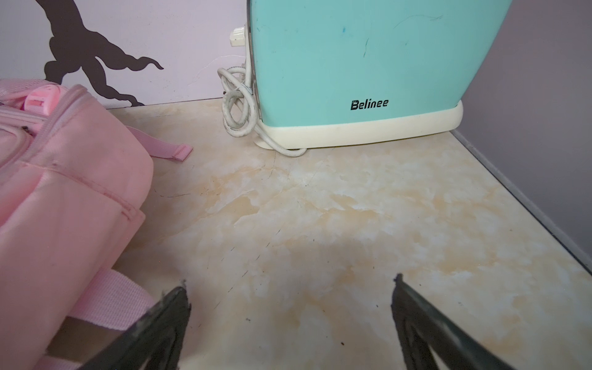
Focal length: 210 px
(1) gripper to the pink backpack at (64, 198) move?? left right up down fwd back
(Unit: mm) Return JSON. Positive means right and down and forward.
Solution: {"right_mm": -123, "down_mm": -31, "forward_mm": 30}
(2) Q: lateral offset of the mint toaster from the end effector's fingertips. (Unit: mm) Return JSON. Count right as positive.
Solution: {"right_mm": 74}
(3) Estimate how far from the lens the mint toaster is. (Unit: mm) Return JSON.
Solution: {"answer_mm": 214}
